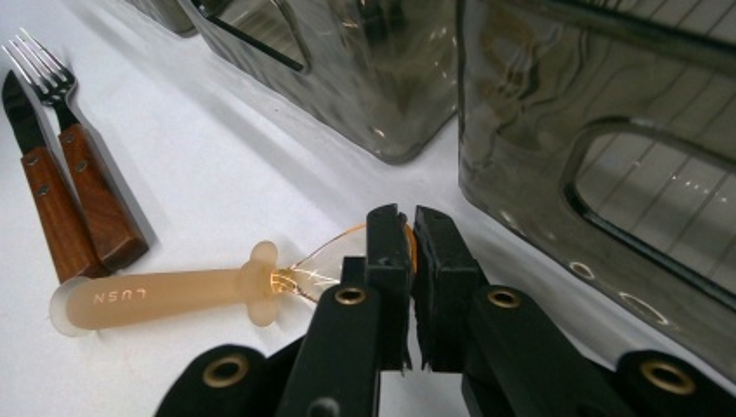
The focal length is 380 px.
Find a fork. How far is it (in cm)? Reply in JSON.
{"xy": [118, 240], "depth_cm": 14.5}
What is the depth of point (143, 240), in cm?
14.9
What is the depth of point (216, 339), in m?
0.127
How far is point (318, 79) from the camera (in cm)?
13.1
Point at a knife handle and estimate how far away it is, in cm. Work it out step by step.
Pixel: (77, 263)
Endpoints: (41, 225), (77, 208)
Apparent size = √((77 - 41)² + (225 - 208)²) = 40 px
Actual size ≈ 1.6 cm
Distance = focal length × actual size / apparent size = 380 × 1.6 / 40 = 15.2 cm
